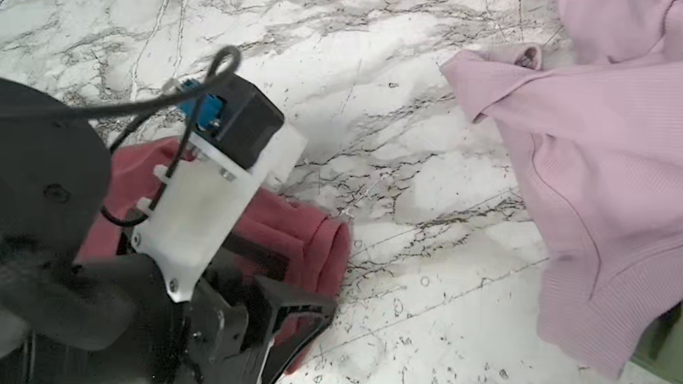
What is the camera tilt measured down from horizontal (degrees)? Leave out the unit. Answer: 54
